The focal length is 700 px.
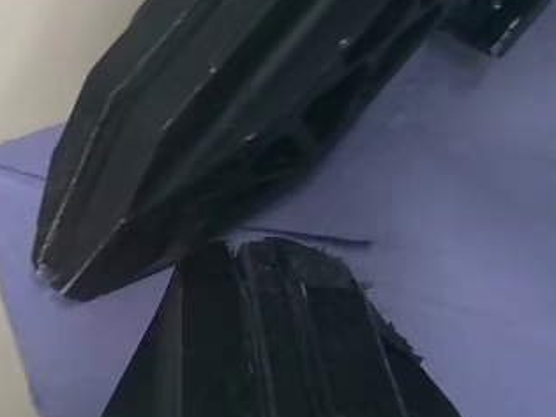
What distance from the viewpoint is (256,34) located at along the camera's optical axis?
0.081 meters

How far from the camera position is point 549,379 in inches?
3.67

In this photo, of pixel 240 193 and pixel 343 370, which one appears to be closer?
pixel 343 370

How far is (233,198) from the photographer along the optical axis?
8.7 centimetres

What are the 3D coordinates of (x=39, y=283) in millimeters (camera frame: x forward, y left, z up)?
(97, 34, -11)

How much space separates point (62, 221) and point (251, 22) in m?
0.035

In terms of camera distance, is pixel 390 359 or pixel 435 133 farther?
pixel 435 133

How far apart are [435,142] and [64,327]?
2.47 inches

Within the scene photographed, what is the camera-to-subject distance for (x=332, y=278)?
0.081 meters

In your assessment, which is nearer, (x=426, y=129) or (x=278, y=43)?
(x=278, y=43)

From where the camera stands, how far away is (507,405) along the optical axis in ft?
0.299

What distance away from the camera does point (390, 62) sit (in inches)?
3.60

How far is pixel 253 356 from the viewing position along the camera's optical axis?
6.5 cm

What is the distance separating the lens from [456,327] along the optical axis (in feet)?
0.320

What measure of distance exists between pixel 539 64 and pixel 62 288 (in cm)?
8.4

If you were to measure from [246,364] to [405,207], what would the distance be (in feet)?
0.163

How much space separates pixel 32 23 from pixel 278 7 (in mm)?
68

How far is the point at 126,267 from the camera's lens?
0.300ft

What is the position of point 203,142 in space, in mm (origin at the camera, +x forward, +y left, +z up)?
(82, 9, 8)

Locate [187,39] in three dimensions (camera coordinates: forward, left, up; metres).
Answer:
(0.083, 0.011, 0.020)

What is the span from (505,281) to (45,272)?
6.4 centimetres
